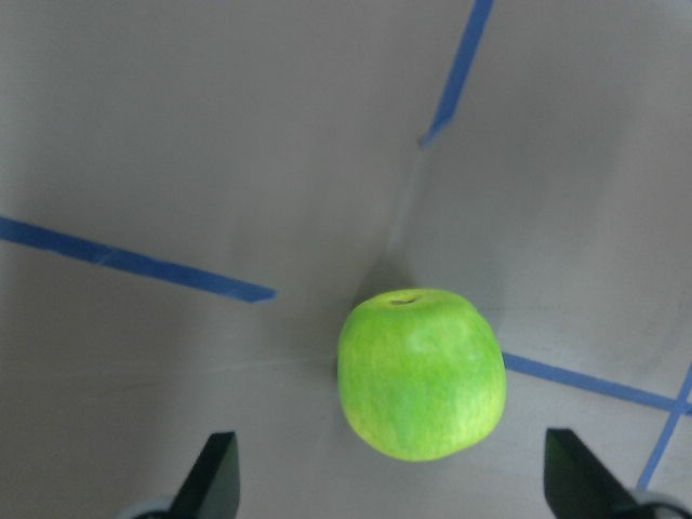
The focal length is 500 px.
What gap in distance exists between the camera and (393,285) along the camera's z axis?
10.82 inches

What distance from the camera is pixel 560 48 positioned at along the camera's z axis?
0.27 m

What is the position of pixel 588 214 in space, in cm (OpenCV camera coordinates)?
(14.2, -2.8, 29.7)

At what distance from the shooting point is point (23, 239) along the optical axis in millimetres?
223

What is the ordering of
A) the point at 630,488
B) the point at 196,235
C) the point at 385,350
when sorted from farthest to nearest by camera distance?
the point at 630,488
the point at 196,235
the point at 385,350

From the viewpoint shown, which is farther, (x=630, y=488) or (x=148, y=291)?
(x=630, y=488)

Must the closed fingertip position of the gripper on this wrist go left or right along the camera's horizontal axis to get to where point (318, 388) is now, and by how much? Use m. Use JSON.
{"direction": "left", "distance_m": 0.029}

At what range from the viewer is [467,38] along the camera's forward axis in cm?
25.5

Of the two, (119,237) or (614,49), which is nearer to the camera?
(119,237)

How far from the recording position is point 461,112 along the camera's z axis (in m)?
0.26

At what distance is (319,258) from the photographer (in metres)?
0.26

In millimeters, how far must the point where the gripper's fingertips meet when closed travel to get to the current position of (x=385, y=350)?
62

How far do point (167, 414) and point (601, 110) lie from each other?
29.0 cm

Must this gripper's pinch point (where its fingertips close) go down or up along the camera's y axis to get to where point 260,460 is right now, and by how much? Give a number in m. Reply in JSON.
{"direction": "down", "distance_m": 0.052}

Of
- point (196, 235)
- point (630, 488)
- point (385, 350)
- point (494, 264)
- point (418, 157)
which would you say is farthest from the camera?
point (630, 488)

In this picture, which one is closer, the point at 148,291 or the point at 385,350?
the point at 385,350

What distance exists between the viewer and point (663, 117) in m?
0.30

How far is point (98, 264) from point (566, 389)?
28.2 cm

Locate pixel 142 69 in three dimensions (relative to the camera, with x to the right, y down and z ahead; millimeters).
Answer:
(-91, -84, 220)

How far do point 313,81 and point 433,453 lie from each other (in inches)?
7.08

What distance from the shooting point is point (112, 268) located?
23.6 cm

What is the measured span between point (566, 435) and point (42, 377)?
0.752 ft

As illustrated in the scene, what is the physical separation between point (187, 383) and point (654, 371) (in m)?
0.30

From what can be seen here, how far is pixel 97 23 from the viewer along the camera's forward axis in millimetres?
212

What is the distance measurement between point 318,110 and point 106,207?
10.8cm

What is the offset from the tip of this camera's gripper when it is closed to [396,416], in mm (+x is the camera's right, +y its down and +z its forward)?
(8, 10, 56)

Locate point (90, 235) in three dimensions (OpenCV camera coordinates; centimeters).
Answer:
(-11.9, -1.2, 23.0)
